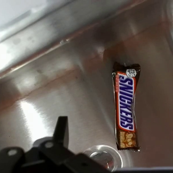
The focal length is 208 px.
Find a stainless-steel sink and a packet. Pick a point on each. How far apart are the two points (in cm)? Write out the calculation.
Stainless-steel sink: at (156, 99), depth ≈ 29.3 cm
Packet: at (125, 103), depth ≈ 28.1 cm
Difference in the image plane ≈ 4.7 cm
Depth difference = 29.3 − 28.1 = 1.2 cm
Straight-line distance = √(difference in the image plane² + depth difference²) = √(4.7² + 1.2²) = 4.9 cm
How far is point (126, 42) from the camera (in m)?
0.28
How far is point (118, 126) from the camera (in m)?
0.30
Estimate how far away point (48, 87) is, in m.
0.30
